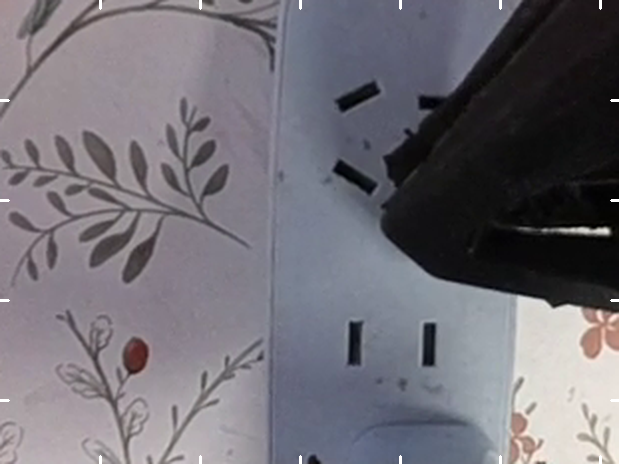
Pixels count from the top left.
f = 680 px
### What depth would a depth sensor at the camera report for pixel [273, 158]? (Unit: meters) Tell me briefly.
Along the camera's viewing axis, pixel [273, 158] is 0.116 m out.

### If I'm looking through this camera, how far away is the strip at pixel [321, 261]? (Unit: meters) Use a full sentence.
The z-distance from the camera to the strip at pixel [321, 261] is 0.115 m.

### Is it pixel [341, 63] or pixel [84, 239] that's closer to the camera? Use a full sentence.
Measured from the camera, the closer of pixel [341, 63] and pixel [84, 239] is pixel [341, 63].

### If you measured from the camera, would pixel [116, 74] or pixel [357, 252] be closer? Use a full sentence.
Of pixel [357, 252] and pixel [116, 74], the one nearer the lens is pixel [357, 252].

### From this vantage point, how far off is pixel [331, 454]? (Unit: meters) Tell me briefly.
Measured from the camera, pixel [331, 454] is 0.115 m away.

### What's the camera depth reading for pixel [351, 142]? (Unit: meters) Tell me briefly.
The camera depth at pixel [351, 142] is 0.114 m.

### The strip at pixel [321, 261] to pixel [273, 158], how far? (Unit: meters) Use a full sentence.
Going straight from the strip at pixel [321, 261] to pixel [273, 158] covers 0.019 m.

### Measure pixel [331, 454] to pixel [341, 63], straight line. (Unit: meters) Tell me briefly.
Straight-line distance, pixel [331, 454] to pixel [341, 63]: 0.068 m.

